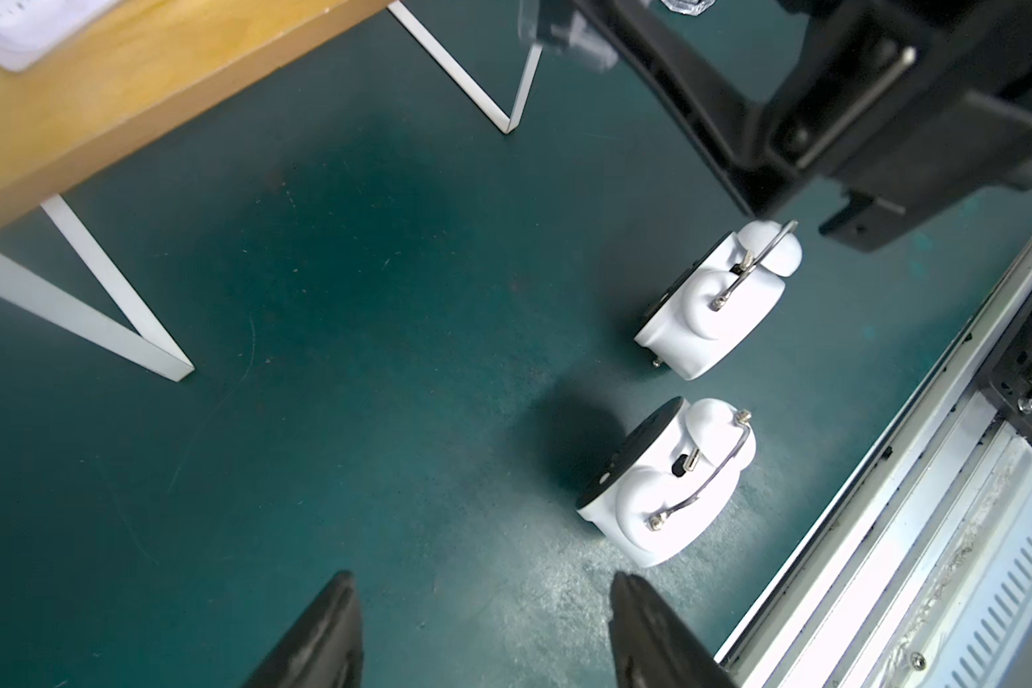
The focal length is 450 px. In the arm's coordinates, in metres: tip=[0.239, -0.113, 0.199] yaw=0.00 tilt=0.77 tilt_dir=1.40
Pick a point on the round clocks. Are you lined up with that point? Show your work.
Round clocks: pixel (667, 477)
Spot straight below the gripper: (441, 528)
Gap right in the picture ≈ 0.100 m
Gap up in the picture ≈ 0.026 m
Picture right, in the arm's axes = (cos(yaw), sin(yaw)) = (cos(0.00), sin(0.00)) = (1.000, 0.000)
Picture up, in the arm's axes = (-sin(yaw), cos(yaw)) = (0.000, 1.000)
Move = gap right * picture right + gap up * picture up = 0.100 * (1.000, 0.000) + 0.026 * (0.000, 1.000) = (0.100, 0.026) m
Target = tip + move = (0.239, -0.113) + (0.100, 0.026) = (0.339, -0.087) m
Distance to move = sqrt(0.100^2 + 0.026^2) = 0.103 m
Lined up (within 0.02 m)? 0.103 >= 0.02, so no
